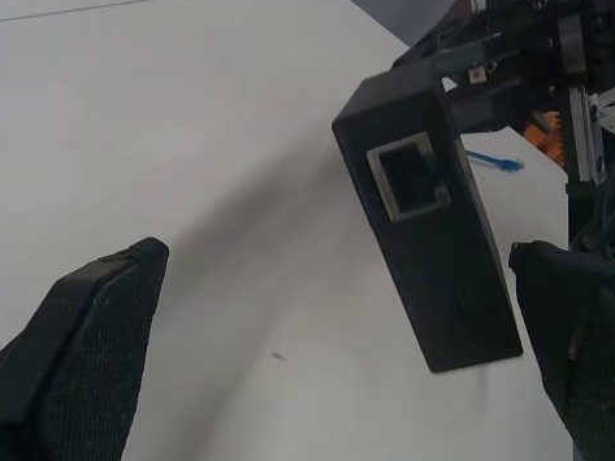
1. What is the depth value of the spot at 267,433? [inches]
7.8in
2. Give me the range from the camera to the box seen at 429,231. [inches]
4.3in
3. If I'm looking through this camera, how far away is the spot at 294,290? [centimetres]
25.5cm
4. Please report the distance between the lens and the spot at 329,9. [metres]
0.577m
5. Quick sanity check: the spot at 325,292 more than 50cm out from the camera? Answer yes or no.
no
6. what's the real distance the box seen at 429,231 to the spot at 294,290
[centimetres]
15.3cm
